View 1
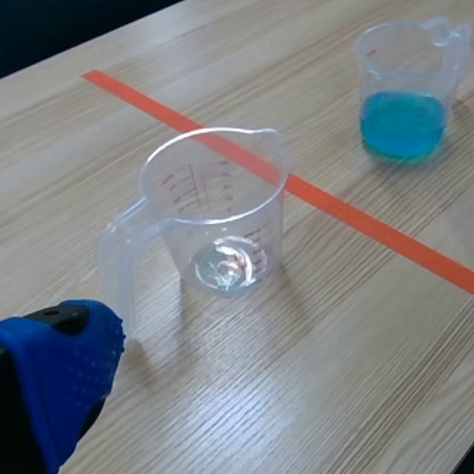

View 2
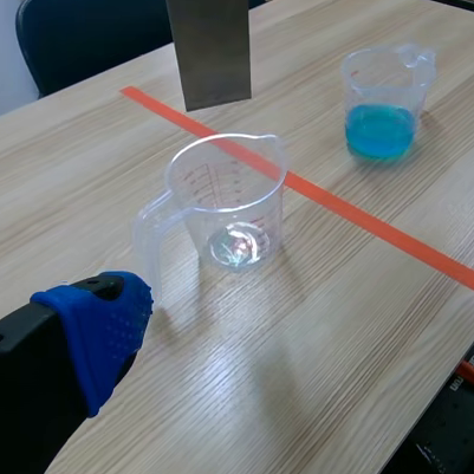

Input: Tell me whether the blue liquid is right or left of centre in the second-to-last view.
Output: Right.
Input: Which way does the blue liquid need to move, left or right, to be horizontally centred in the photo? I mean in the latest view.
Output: Left.
